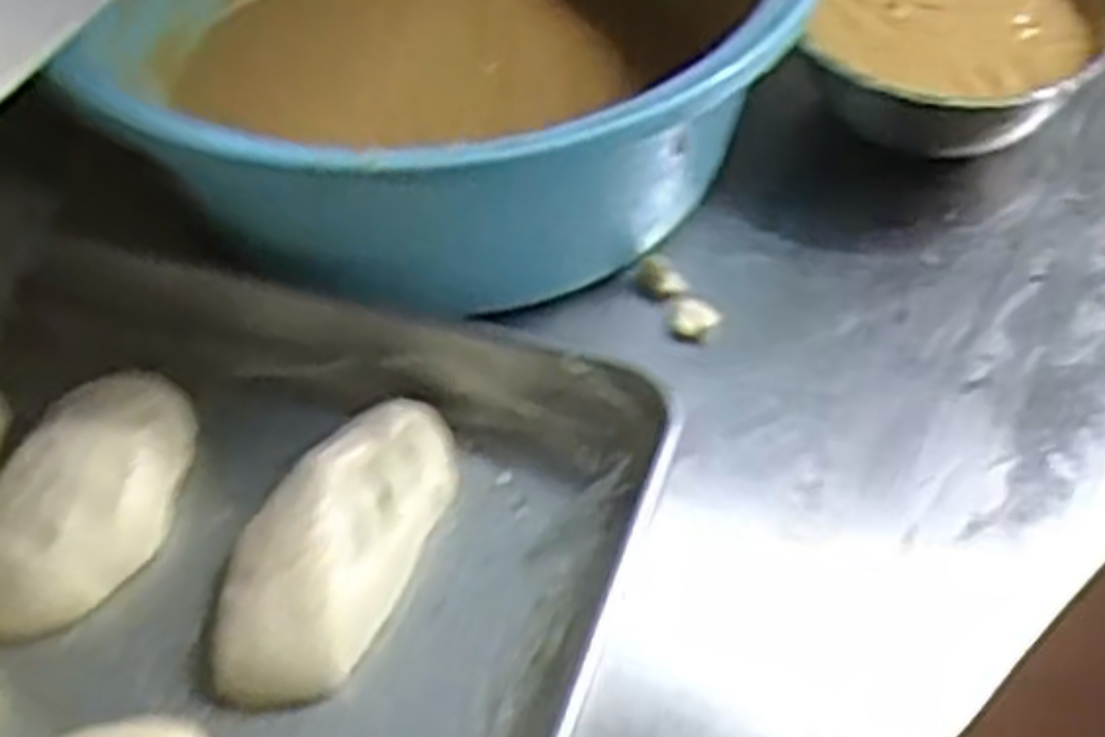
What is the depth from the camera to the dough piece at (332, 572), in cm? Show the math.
Edge pixels: (424, 402), (232, 706)
Actual size across the line of sight ≈ 14.3 cm
Apparent size = √((424 - 232)² + (706 - 402)²) = 360 px
Focal length ≈ 1310 px
Distance = focal length · actual size / apparent size = 1310 · 14.3 / 360 = 52.0 cm
